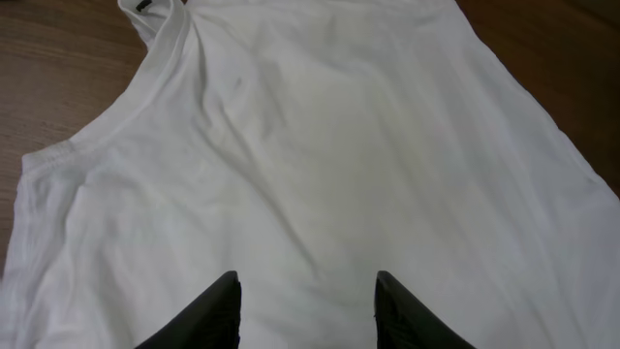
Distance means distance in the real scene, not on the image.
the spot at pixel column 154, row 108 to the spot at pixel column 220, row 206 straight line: 0.088 metres
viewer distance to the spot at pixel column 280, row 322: 0.231 metres
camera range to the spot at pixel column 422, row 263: 0.275 metres
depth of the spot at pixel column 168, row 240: 0.219 metres
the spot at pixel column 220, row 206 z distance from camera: 0.233 metres
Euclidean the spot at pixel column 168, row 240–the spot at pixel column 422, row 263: 0.208 metres
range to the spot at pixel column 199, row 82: 0.245 metres
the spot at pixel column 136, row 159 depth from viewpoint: 0.222 metres
